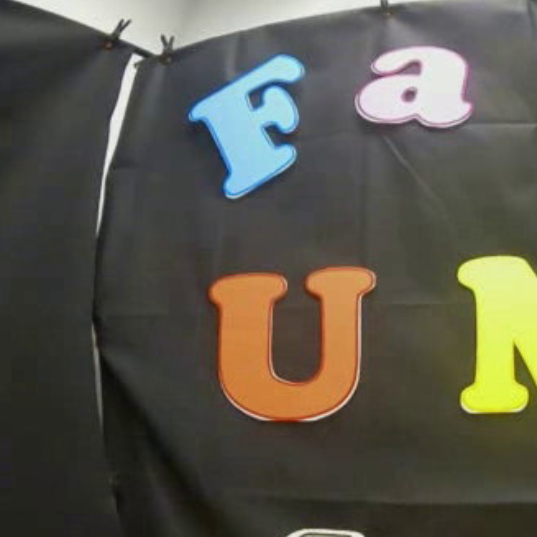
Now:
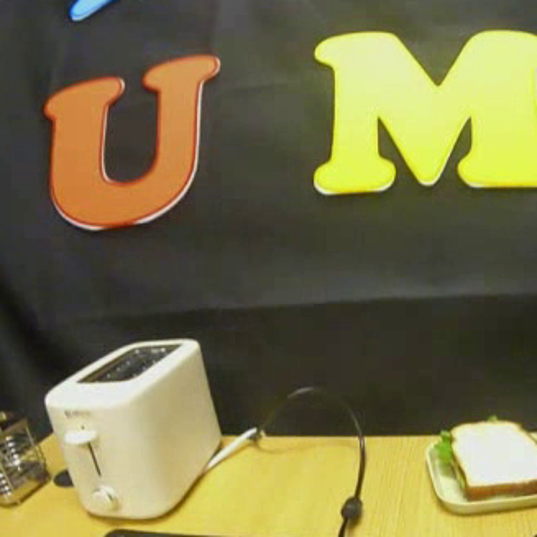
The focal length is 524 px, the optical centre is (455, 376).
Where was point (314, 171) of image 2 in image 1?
[461, 392]
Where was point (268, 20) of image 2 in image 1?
[413, 234]
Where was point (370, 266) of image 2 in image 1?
[507, 473]
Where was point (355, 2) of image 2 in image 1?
[488, 220]
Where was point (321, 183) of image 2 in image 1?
[466, 403]
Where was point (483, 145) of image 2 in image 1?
out of view
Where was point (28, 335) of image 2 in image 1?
[189, 497]
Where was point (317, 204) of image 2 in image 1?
[462, 419]
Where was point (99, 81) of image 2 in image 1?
[262, 275]
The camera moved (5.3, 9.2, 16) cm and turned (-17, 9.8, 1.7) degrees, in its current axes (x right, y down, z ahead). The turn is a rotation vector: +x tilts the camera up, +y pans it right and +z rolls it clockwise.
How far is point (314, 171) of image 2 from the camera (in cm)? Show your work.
Same point in image 1: (461, 392)
Lens distortion: too large to triangulate
Depth: about 63.0 cm
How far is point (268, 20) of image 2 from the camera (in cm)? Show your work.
Same point in image 1: (413, 234)
Lens distortion: too large to triangulate
Depth: about 55.3 cm
